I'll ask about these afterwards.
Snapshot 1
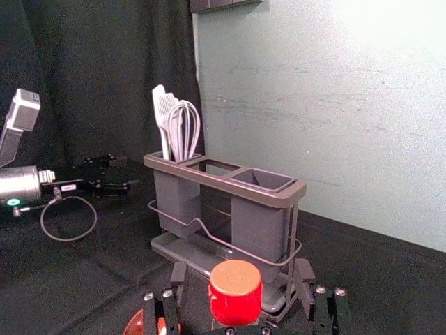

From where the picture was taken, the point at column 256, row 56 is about eighty-five centimetres away.
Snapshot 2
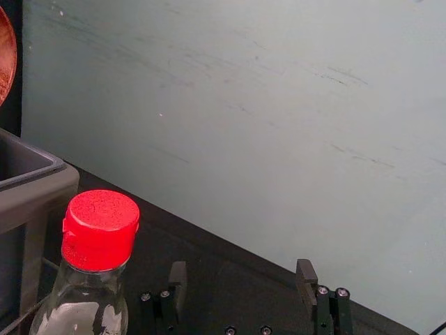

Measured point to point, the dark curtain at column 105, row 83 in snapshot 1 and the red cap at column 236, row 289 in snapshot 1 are eighty-eight centimetres apart.
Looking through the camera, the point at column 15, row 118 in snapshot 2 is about seventy-eight centimetres away.
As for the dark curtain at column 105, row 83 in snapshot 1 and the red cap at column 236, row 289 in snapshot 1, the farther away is the dark curtain.
